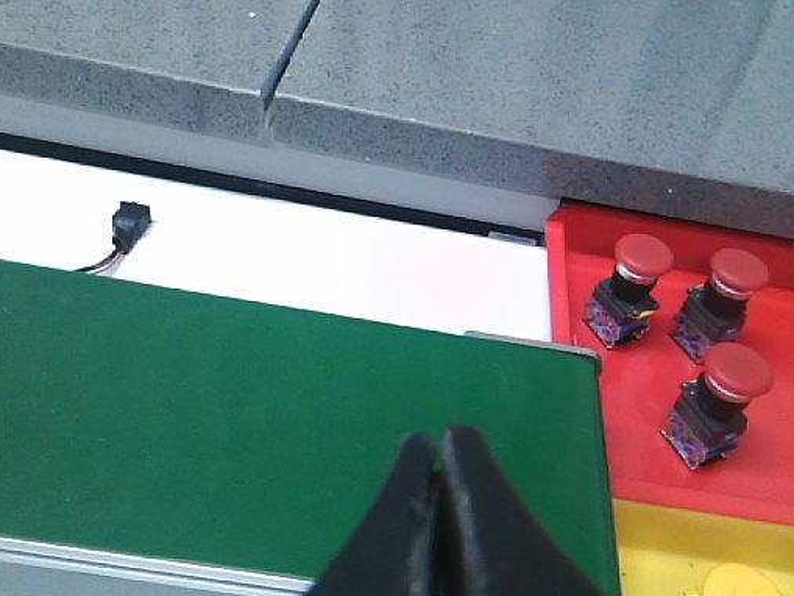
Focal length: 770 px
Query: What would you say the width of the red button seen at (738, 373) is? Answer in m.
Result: 0.036 meters
